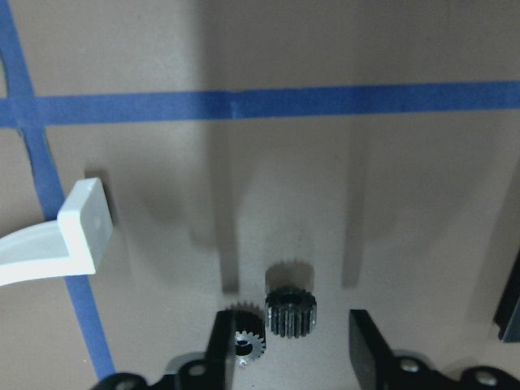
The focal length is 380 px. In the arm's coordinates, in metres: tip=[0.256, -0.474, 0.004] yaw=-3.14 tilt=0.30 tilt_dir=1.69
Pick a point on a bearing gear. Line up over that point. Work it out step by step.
Bearing gear: at (291, 313)
Going straight down, the gripper lands at: (291, 331)
Error right in the picture ~ -0.001 m
Error up in the picture ~ 0.012 m
Picture right, in the arm's axes = (cos(yaw), sin(yaw)) = (cos(-3.14), sin(-3.14)) = (-1.000, -0.002)
Picture up, in the arm's axes = (-sin(yaw), cos(yaw)) = (0.002, -1.000)
Move = error right * picture right + error up * picture up = -0.001 * (-1.000, -0.002) + 0.012 * (0.002, -1.000) = (0.001, -0.012) m
Target = tip + move = (0.256, -0.474) + (0.001, -0.012) = (0.257, -0.486) m
Length of the move = sqrt(0.001**2 + (-0.012)**2) = 0.012 m
Lined up before moving (within 0.02 m)? 0.012 < 0.02, so yes
